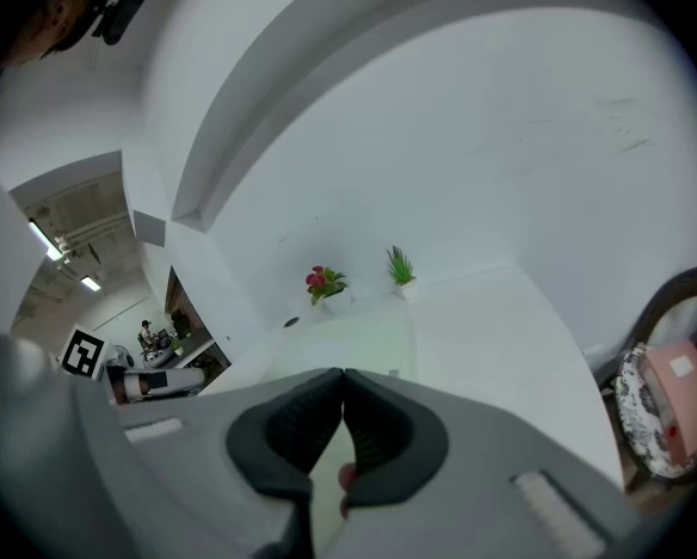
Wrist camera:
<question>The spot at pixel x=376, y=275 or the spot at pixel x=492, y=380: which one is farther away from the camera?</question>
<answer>spot at pixel x=376, y=275</answer>
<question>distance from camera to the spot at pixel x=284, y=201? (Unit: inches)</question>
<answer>21.7</answer>
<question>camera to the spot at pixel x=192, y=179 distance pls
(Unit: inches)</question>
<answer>23.1</answer>
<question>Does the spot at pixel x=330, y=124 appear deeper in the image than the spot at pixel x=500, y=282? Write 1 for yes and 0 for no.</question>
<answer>1</answer>
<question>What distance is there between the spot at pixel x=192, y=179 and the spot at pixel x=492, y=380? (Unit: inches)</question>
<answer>44.6</answer>
